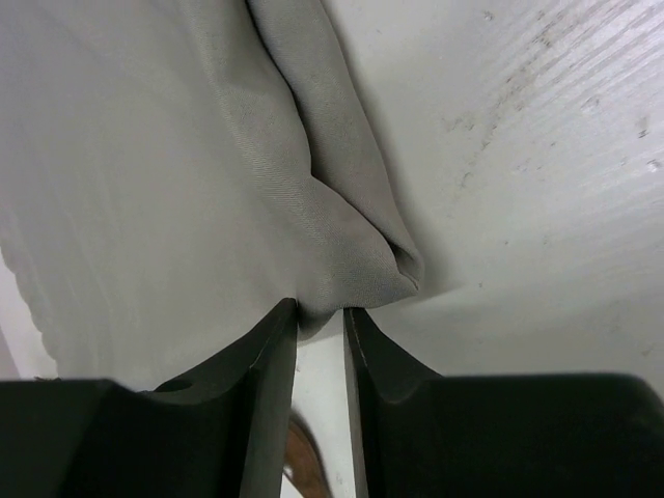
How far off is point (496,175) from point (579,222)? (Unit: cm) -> 2.7 cm
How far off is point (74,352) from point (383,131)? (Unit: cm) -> 42.5 cm
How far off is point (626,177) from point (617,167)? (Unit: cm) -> 0.3 cm
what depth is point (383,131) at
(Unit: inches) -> 5.7 in
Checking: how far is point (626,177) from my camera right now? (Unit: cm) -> 10.5 cm
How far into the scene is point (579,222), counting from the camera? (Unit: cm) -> 11.4 cm
